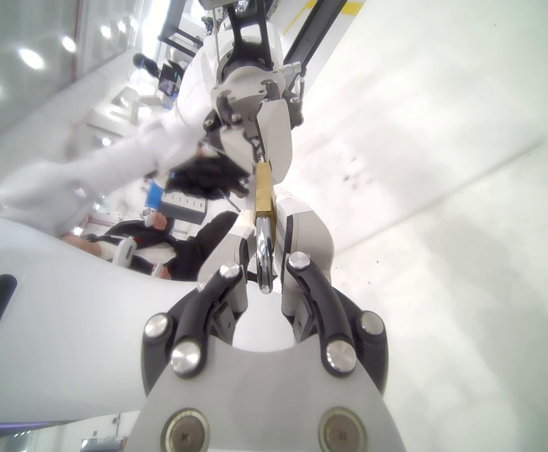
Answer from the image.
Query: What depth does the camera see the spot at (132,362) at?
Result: 26.8 cm
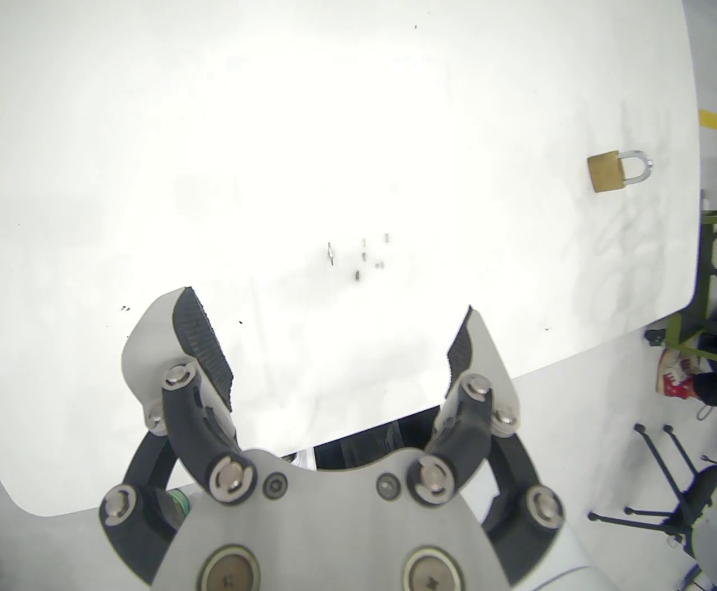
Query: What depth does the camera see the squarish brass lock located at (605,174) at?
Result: 29.2 cm
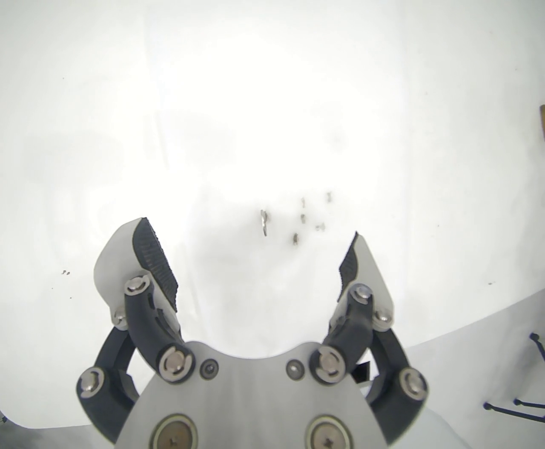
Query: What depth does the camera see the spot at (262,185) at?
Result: 16.4 cm
